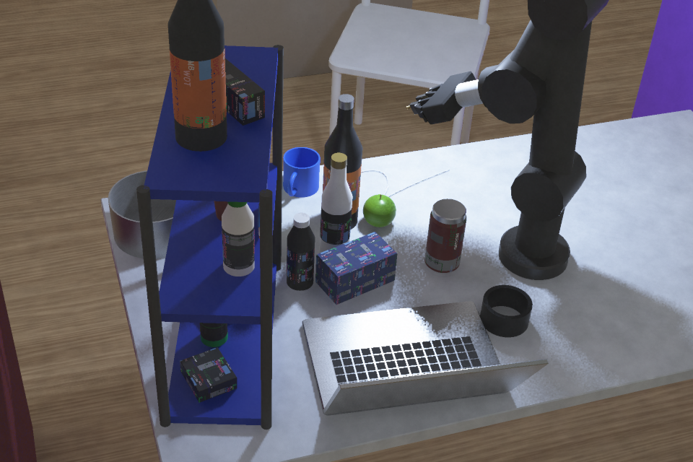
How far is the bottle near (x=238, y=239) from where the picture was taken?
a. 3.10 m
b. 11.21 m
c. 1.63 m
d. 5.89 m
c.
Camera-to-box near (x=208, y=375) range?
a. 1.00 m
b. 1.80 m
b.
Estimate depth: the mug near (x=301, y=172).
a. 0.83 m
b. 3.61 m
c. 2.22 m
d. 1.36 m
c.
What's the range from the camera to the surface at (x=480, y=175)?
a. 2.35 m
b. 13.52 m
c. 4.22 m
d. 7.55 m
a.
Say which is nearer to the lens: the surface at (x=336, y=384) or the surface at (x=406, y=1).
a. the surface at (x=406, y=1)
b. the surface at (x=336, y=384)
b.
Which of the surface at (x=457, y=323) or the surface at (x=419, y=19) is the shorter distance from the camera?
a. the surface at (x=419, y=19)
b. the surface at (x=457, y=323)
b.
Need to know if the surface at (x=660, y=208) is further from the camera than the surface at (x=47, y=211).
a. No
b. Yes
a.
